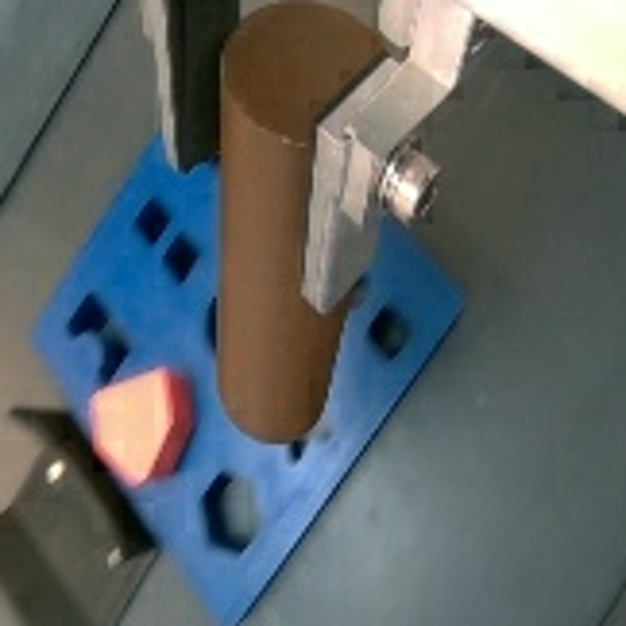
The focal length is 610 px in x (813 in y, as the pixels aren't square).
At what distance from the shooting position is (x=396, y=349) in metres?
0.442

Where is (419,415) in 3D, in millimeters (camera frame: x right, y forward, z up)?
(75, 443, -55)

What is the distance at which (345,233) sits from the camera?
0.411 feet

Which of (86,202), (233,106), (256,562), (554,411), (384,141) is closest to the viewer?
(384,141)

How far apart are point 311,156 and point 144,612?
16.25 inches

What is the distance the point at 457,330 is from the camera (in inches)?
17.53

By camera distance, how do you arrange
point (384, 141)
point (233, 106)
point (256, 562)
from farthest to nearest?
point (256, 562)
point (233, 106)
point (384, 141)

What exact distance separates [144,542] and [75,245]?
0.204 meters

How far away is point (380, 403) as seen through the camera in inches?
15.71

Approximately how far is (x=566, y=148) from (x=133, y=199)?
0.313 metres

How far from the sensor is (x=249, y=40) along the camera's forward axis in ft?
0.440

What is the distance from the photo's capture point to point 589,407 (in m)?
0.426

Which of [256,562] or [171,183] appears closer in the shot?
[256,562]

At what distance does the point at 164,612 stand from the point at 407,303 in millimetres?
257

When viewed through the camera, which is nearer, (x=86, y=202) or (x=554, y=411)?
(x=554, y=411)

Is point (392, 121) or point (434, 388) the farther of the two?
point (434, 388)

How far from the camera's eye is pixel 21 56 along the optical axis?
1.624 ft

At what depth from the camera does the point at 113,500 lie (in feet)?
1.431

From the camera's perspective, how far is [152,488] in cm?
41.7

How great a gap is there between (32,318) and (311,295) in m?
0.438

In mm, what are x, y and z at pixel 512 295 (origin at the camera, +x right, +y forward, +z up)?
(138, 442, 9)

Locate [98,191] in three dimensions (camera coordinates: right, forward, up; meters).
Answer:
(-0.186, 0.505, 0.079)

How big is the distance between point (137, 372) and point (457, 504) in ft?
0.777
